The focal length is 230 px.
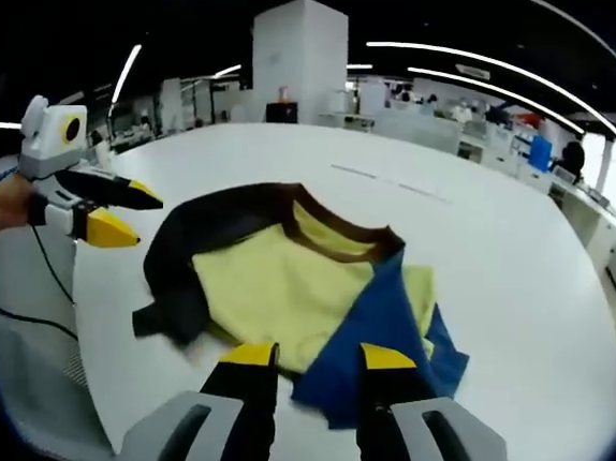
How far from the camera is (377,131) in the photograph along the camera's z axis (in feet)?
3.48

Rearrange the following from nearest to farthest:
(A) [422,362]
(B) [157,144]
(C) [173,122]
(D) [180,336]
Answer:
(A) [422,362]
(D) [180,336]
(B) [157,144]
(C) [173,122]

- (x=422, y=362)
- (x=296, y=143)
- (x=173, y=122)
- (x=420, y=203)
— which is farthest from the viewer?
(x=173, y=122)

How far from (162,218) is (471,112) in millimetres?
6234

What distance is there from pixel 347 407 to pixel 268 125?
54.57 inches

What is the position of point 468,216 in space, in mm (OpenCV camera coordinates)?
(287, -28, 335)

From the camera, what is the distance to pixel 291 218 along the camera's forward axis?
25.8 cm

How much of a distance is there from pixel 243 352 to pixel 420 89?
651.0cm

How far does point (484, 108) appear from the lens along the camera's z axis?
369.0 centimetres

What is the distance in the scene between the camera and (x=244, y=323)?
15.9 cm

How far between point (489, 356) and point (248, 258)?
0.24 meters

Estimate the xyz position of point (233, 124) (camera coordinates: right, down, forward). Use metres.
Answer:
(-0.533, -0.759, 1.446)

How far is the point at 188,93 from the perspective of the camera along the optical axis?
4254 mm

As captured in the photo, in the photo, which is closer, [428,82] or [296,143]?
[296,143]

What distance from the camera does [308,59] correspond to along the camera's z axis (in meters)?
2.31

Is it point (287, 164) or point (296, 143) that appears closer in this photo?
point (287, 164)

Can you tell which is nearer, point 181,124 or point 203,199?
point 203,199

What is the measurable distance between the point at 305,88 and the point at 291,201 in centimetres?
283.8

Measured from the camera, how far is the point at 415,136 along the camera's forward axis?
939mm

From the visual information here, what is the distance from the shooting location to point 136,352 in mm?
132

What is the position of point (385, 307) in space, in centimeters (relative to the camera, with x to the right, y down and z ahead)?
(5.8, 5.7, 15.7)

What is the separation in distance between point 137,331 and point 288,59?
3.23 m

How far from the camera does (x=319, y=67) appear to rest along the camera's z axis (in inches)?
97.63
